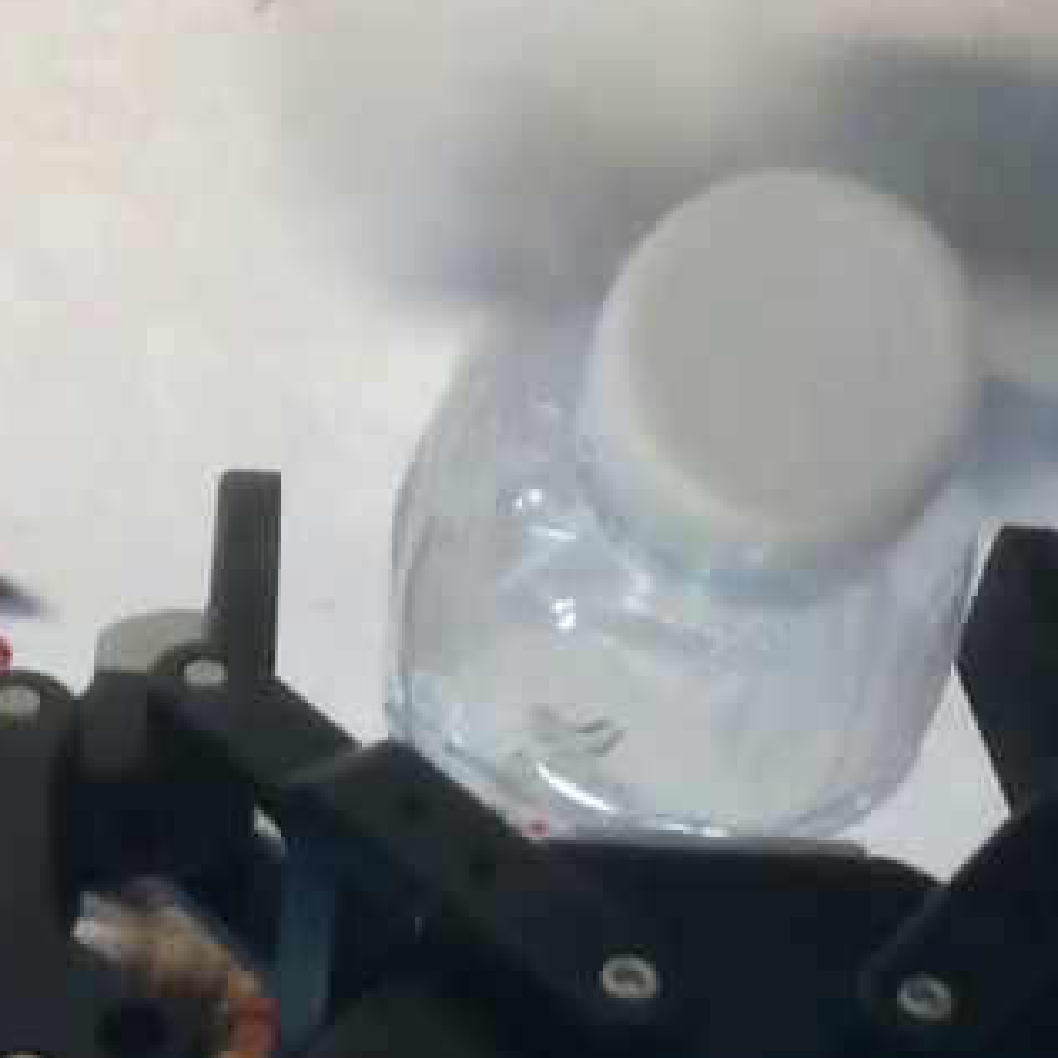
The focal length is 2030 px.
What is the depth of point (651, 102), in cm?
19.0
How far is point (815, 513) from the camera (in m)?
0.17
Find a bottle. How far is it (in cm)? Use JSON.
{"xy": [691, 517], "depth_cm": 16.7}
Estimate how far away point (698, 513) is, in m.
0.17
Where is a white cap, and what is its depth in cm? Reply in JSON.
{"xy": [785, 366], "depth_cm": 16.6}
